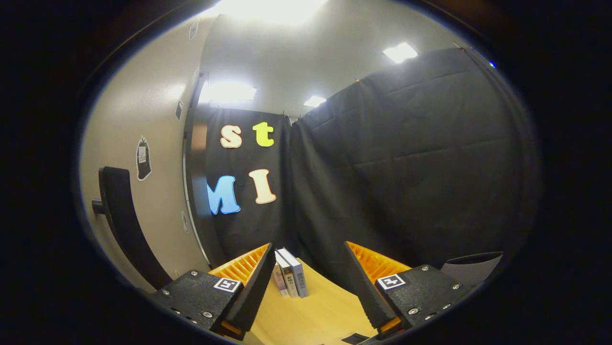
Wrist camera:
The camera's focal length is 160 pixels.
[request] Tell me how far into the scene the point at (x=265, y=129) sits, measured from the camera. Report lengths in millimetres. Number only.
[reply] 1459
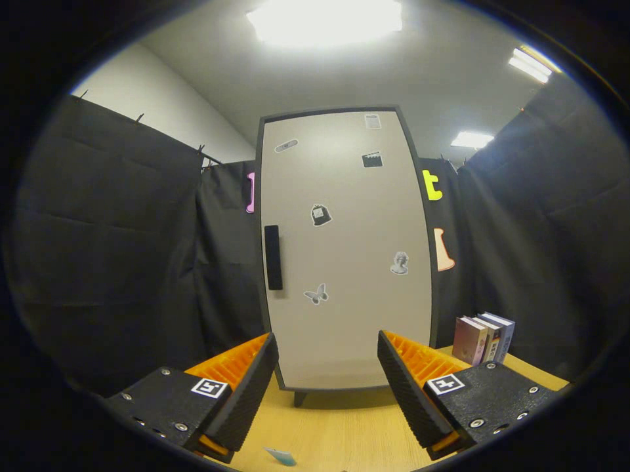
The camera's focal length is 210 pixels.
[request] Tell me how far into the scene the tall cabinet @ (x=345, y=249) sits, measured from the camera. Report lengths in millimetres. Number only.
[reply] 417
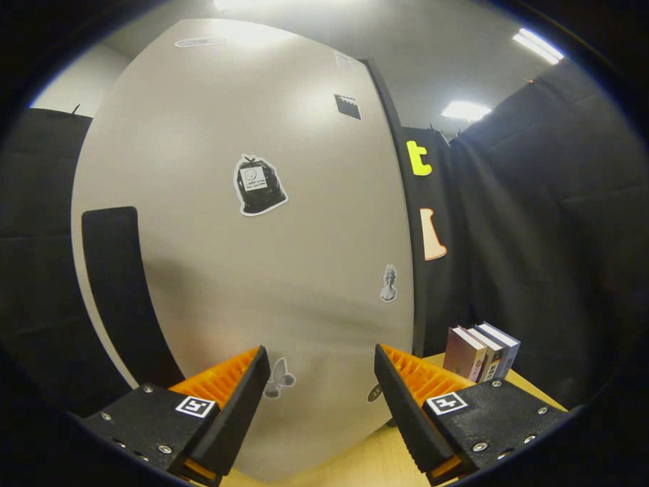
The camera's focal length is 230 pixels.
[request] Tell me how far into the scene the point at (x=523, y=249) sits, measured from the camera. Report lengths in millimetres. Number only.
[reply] 739
